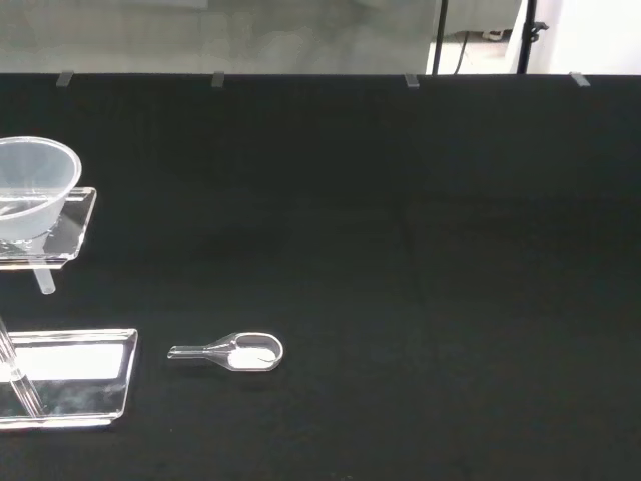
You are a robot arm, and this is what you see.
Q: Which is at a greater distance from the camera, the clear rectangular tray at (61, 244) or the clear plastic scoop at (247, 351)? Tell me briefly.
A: The clear plastic scoop, by depth.
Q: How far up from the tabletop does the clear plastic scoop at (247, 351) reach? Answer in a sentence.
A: Its top is 18 mm up.
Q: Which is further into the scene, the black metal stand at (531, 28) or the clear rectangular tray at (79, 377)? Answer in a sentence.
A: The black metal stand lies farther out.
